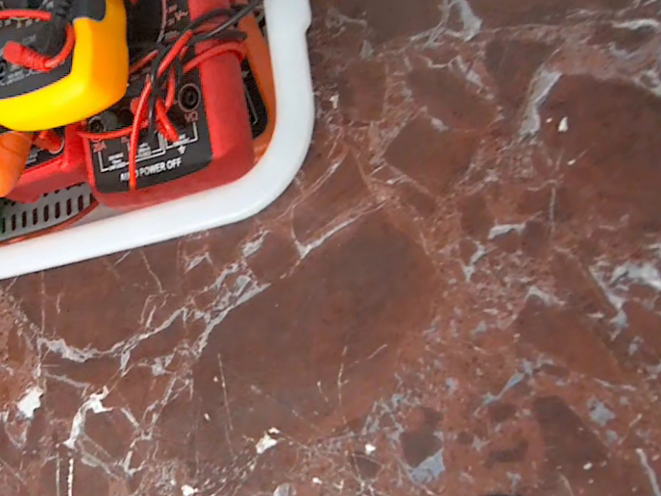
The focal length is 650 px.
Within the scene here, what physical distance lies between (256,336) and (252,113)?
109mm

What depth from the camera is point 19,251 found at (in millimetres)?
270

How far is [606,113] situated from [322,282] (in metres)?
0.142

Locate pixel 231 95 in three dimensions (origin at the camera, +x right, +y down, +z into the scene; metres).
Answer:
(-0.043, -0.061, 0.274)

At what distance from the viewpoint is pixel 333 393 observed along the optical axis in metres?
0.335

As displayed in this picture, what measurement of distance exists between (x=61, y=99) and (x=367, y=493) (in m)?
0.215

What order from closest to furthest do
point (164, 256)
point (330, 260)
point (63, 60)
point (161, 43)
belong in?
1. point (63, 60)
2. point (161, 43)
3. point (330, 260)
4. point (164, 256)

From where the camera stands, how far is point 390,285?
33.2 centimetres

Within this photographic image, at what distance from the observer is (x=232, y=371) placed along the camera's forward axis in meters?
0.351

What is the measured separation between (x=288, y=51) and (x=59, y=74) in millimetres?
92

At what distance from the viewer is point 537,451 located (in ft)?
1.015

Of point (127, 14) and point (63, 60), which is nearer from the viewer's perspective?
point (63, 60)

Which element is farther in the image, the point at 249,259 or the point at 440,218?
the point at 249,259

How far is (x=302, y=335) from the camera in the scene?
342 mm

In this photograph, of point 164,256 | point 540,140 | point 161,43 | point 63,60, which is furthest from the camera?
point 164,256

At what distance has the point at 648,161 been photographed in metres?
0.307

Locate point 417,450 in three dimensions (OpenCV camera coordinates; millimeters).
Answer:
(33, 81, 322)

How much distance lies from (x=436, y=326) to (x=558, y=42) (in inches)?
5.16

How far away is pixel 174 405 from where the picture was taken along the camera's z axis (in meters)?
0.359

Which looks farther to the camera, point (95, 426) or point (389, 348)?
point (95, 426)

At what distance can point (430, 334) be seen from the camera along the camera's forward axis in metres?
0.325

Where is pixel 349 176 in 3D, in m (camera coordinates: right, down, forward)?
(0.007, -0.035, 0.342)

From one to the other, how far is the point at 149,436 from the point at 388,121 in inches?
8.02
